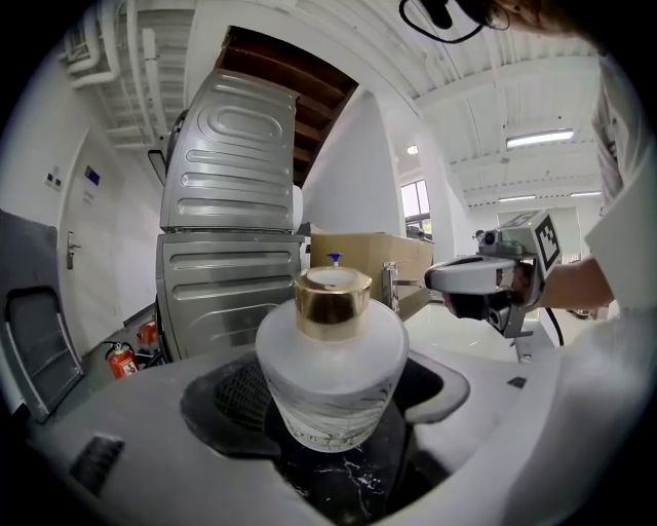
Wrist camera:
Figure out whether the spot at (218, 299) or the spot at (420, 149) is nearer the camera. the spot at (218, 299)
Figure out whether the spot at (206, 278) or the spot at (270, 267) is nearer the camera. the spot at (206, 278)
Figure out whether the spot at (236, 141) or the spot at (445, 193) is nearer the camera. the spot at (236, 141)
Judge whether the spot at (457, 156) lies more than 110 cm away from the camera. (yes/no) yes
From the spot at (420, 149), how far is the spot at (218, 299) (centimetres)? about 240.7 cm
